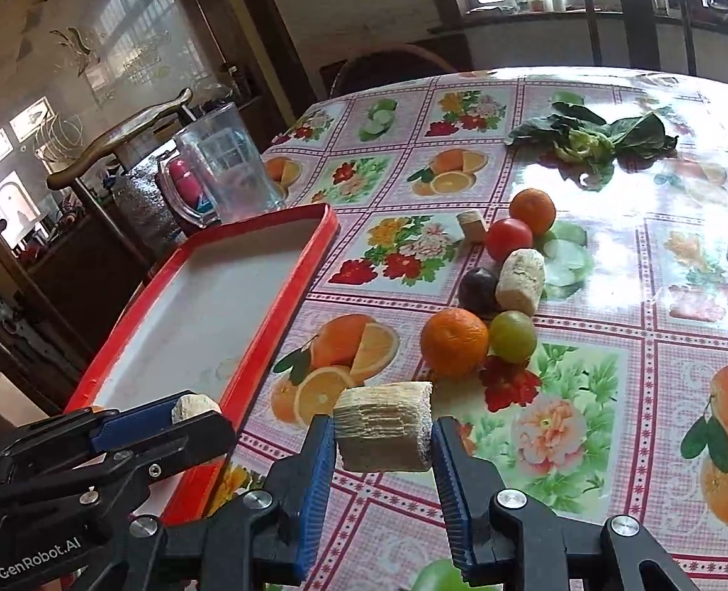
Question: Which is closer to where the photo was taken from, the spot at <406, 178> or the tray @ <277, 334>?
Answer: I'd say the tray @ <277, 334>.

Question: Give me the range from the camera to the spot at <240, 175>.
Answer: I'd say 16.1 inches.

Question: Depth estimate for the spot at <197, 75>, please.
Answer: That's 58.0 inches.

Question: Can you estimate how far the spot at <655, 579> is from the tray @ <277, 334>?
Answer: They're about 10.0 inches apart.

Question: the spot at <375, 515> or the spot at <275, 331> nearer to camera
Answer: It looks like the spot at <375, 515> is nearer.

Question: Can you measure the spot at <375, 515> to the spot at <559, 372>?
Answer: Around 4.7 inches, point to point.

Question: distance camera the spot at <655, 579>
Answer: 1.7 inches.

